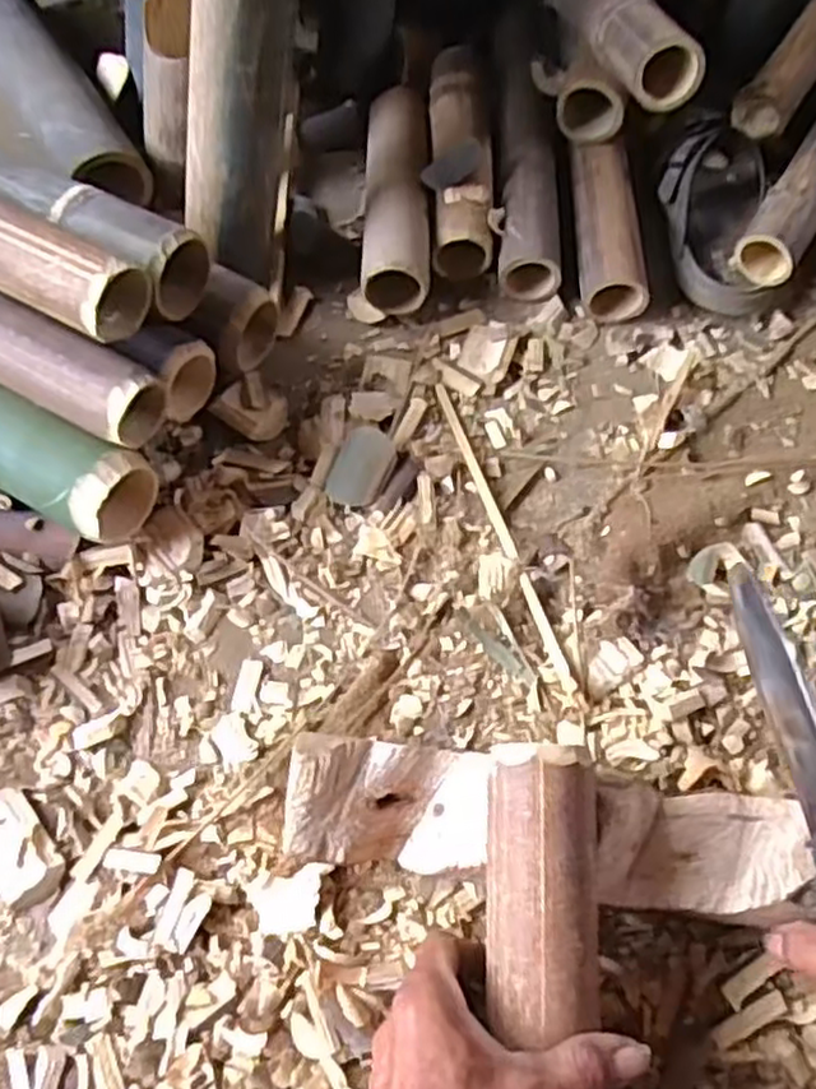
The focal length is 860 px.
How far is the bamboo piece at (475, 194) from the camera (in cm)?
78.2
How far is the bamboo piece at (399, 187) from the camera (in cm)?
76.3
